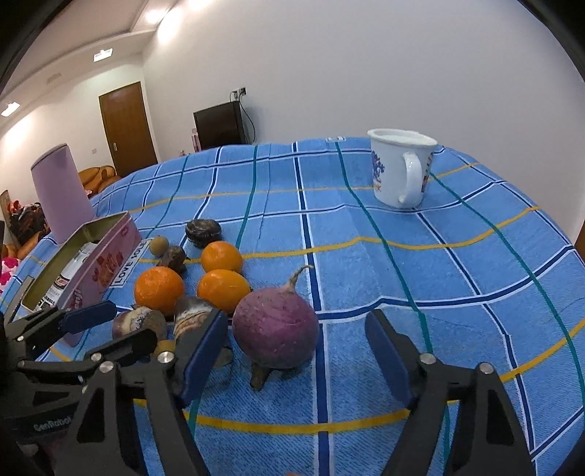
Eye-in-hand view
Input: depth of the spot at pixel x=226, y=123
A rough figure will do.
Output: 163 cm
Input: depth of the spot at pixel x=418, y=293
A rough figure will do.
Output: 16 cm
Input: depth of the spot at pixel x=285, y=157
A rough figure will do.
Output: 37 cm
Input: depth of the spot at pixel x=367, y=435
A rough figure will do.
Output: 9 cm
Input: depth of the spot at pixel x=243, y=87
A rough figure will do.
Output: 145 cm
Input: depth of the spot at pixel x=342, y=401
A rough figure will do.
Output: 11 cm
